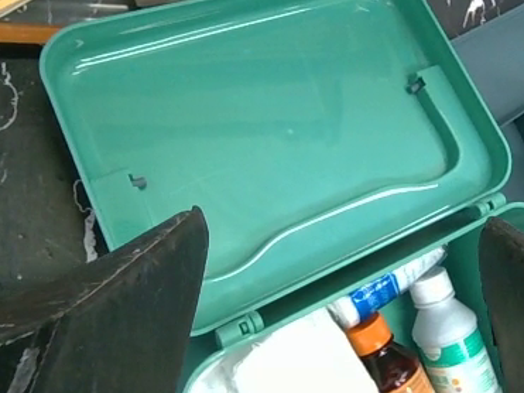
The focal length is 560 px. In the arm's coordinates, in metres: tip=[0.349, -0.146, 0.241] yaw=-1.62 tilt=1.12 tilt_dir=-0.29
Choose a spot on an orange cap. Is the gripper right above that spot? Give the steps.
Orange cap: at (373, 335)
Where the gripper would land: (222, 242)
Gap right in the image ≈ 0.112 m
Gap up in the image ≈ -0.055 m
Image right, in the arm's axes = (cos(yaw), sin(yaw)) = (cos(-1.62), sin(-1.62)) = (-0.049, -0.999)
Image up, in the arm's axes = (-sin(yaw), cos(yaw)) = (0.999, -0.049)
Move = gap right * image right + gap up * image up = 0.112 * (-0.049, -0.999) + (-0.055) * (0.999, -0.049) = (-0.060, -0.109) m
Goal = tip + move = (0.349, -0.146) + (-0.060, -0.109) = (0.289, -0.255) m
Length of the move = sqrt((-0.060)^2 + (-0.109)^2) = 0.124 m
Lined up (within 0.02 m)? 0.124 >= 0.02, so no
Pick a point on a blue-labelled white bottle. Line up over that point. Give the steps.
Blue-labelled white bottle: at (350, 308)
Where the gripper would land: (222, 242)
Gap right in the image ≈ 0.096 m
Gap up in the image ≈ -0.037 m
Image right, in the arm's axes = (cos(yaw), sin(yaw)) = (cos(-1.62), sin(-1.62)) = (-0.049, -0.999)
Image up, in the arm's axes = (-sin(yaw), cos(yaw)) = (0.999, -0.049)
Move = gap right * image right + gap up * image up = 0.096 * (-0.049, -0.999) + (-0.037) * (0.999, -0.049) = (-0.042, -0.094) m
Goal = tip + move = (0.349, -0.146) + (-0.042, -0.094) = (0.307, -0.240) m
Length of the move = sqrt((-0.042)^2 + (-0.094)^2) = 0.103 m
Lined up before moving (within 0.02 m)? 0.103 >= 0.02, so no
